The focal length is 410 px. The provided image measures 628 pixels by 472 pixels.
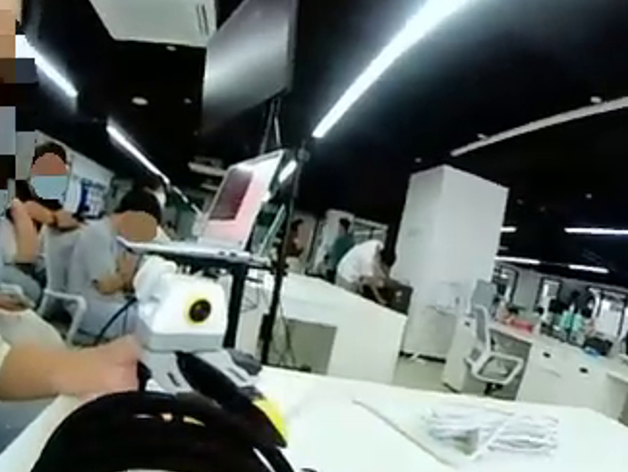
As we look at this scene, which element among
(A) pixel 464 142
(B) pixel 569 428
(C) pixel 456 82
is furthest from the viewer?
(A) pixel 464 142

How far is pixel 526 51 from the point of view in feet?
7.919

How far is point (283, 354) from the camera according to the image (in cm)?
209.1

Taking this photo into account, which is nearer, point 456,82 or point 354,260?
point 456,82

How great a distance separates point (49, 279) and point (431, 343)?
12.739 ft

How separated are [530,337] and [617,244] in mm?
3002

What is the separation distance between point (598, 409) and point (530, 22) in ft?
8.262

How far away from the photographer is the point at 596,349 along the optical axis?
304.4cm

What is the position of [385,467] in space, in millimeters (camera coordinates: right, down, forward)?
(80, 249, 389)

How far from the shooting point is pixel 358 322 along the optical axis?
84.72 inches

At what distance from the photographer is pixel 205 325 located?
0.361 m

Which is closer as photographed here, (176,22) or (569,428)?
(569,428)

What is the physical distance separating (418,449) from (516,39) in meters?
2.828

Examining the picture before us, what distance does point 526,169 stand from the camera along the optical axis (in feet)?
14.405

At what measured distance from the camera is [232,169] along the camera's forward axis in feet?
3.680

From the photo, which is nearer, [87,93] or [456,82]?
[456,82]

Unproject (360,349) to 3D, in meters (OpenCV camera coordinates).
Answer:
(0.252, 0.605, 2.132)

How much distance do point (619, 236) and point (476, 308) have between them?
2.889 meters

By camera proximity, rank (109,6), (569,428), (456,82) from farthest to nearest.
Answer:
(456,82) > (109,6) > (569,428)

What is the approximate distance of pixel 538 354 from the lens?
263.0cm

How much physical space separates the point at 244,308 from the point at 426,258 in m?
3.095

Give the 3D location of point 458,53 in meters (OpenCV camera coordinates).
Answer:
(1.082, -1.453, 2.787)

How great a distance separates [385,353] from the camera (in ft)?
7.057
